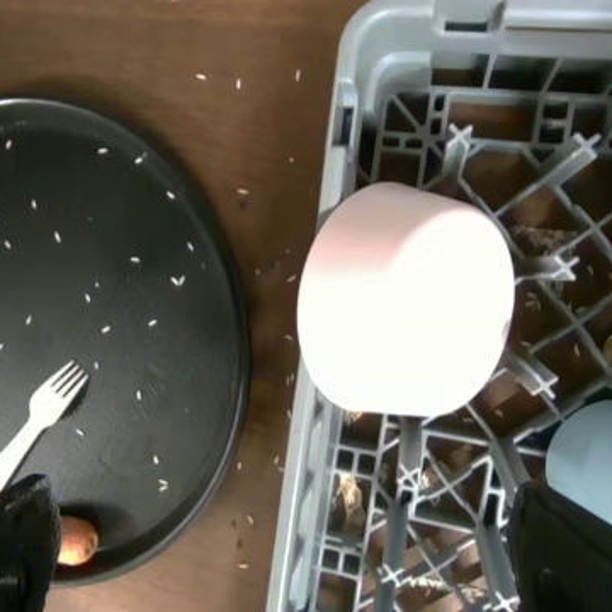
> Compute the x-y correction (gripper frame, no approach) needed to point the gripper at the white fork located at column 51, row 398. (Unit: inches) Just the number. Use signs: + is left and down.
[6.6, 6.3]
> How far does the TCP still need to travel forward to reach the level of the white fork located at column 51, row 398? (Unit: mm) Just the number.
268
